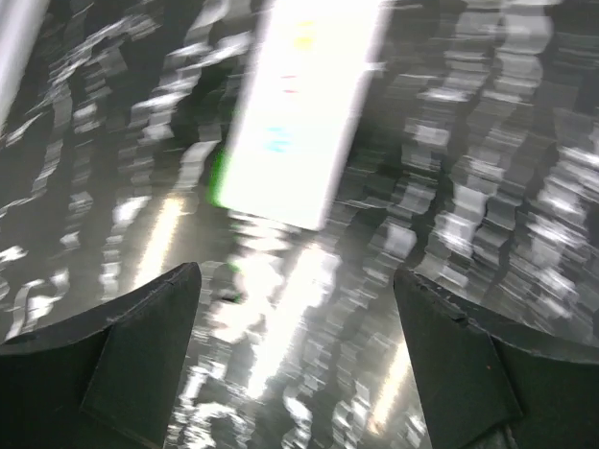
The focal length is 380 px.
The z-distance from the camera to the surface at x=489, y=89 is 36 centimetres.
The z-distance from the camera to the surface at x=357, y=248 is 35 centimetres.
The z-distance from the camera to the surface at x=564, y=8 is 36 centimetres.
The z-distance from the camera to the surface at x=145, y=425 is 10 centimetres.
